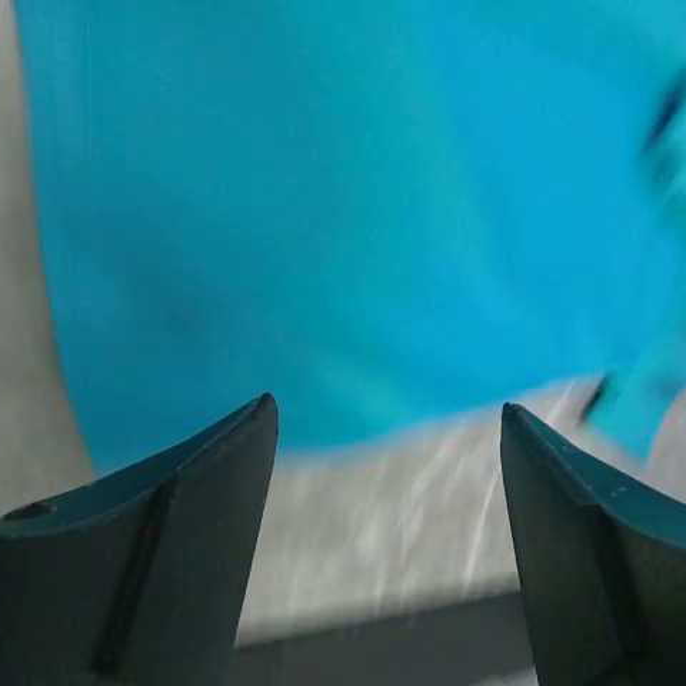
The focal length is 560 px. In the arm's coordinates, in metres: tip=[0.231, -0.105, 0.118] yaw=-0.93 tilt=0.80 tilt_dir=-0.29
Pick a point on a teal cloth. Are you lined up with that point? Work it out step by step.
Teal cloth: pixel (390, 215)
Going straight down, the gripper lands at: (224, 299)
Offset right in the picture ≈ 0.082 m
Offset up in the picture ≈ 0.025 m
Picture right, in the arm's axes = (cos(yaw), sin(yaw)) = (cos(-0.93), sin(-0.93)) = (0.598, -0.802)
Picture up, in the arm's axes = (-sin(yaw), cos(yaw)) = (0.802, 0.598)
Move = offset right * picture right + offset up * picture up = 0.082 * (0.598, -0.802) + 0.025 * (0.802, 0.598) = (0.069, -0.051) m
New position = tip + move = (0.231, -0.105) + (0.069, -0.051) = (0.300, -0.156) m
Distance to move = sqrt(0.069^2 + (-0.051)^2) = 0.086 m
Lined up (within 0.02 m)? 0.086 >= 0.02, so no
